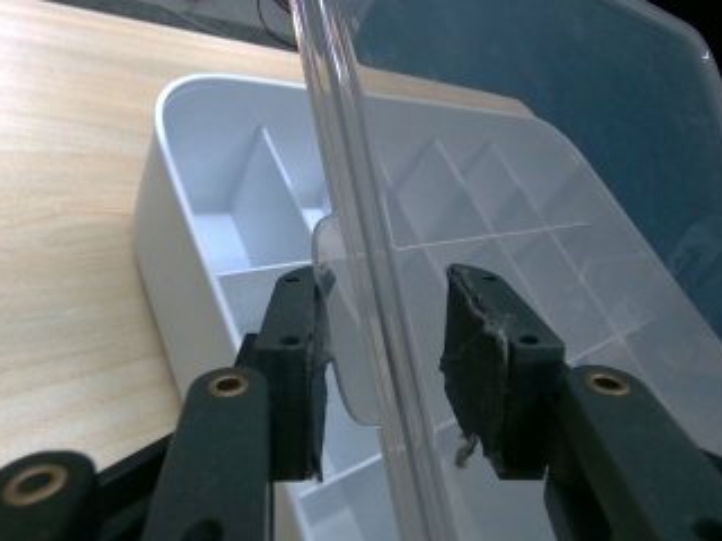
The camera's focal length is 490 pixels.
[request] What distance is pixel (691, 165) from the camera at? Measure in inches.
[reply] I'd estimate 10.9 in.
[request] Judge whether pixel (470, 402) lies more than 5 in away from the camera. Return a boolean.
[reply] false
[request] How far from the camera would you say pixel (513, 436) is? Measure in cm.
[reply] Looks like 7.8 cm.
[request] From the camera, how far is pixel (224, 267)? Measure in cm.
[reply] 24.1 cm.
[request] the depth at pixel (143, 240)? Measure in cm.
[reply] Somewhere near 20.1 cm.
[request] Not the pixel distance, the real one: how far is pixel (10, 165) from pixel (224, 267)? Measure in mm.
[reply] 103 mm
